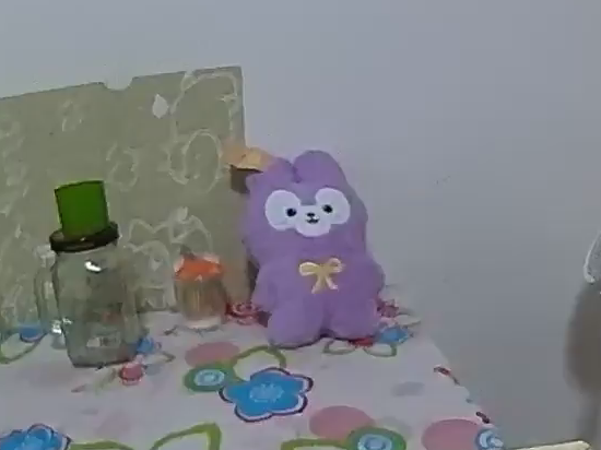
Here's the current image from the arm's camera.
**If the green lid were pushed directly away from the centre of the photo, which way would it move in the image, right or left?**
Left

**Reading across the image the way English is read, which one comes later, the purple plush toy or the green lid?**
The purple plush toy

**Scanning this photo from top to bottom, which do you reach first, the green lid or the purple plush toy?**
The green lid

